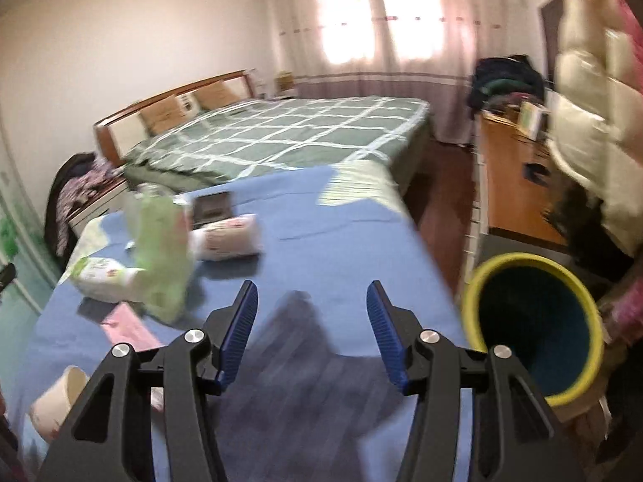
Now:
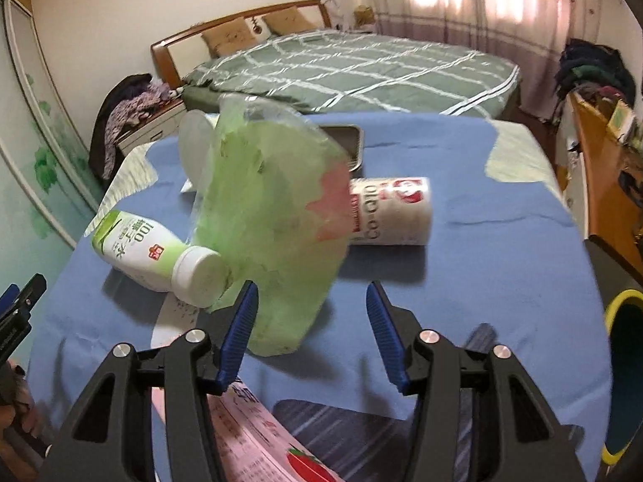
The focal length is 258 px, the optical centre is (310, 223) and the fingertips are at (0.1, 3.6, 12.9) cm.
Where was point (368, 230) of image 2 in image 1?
[218, 249]
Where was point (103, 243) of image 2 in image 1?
[79, 274]
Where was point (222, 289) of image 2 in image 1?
[156, 298]
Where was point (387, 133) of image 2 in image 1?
[254, 192]
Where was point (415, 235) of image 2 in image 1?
[242, 248]
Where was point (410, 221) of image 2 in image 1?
[238, 239]
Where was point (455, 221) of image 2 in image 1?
[285, 238]
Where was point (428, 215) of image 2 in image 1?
[248, 233]
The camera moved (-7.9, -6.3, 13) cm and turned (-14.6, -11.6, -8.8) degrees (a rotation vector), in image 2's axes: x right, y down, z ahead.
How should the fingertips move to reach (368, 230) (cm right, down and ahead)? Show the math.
Match in image 1: (218, 249)
Lens distortion: too large to triangulate
Depth ≈ 16.3 cm
Right of the camera = (x − centre x) × depth ÷ focal length = (368 − 310) × 16.3 ÷ 258 = 3.7 cm
Down from the camera = (y − centre y) × depth ÷ focal length = (230 − 223) × 16.3 ÷ 258 = 0.4 cm
From the fingertips = (right, down, depth) − fingertips = (3.7, 0.4, 16.3) − (0.1, 3.6, 12.9) = (3.6, -3.2, 3.4) cm
Between the fingers? no
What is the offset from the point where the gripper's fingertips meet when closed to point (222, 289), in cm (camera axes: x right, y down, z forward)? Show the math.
Match in image 1: (156, 298)
Lens distortion: too large to triangulate
Depth ≈ 16.6 cm
Right of the camera ≈ -6.1 cm
Down from the camera ≈ 4.6 cm
From the fingertips = (right, down, depth) − fingertips = (-6.1, 4.6, 16.6) − (0.1, 3.6, 12.9) = (-6.2, 1.0, 3.7) cm
Between the fingers? no
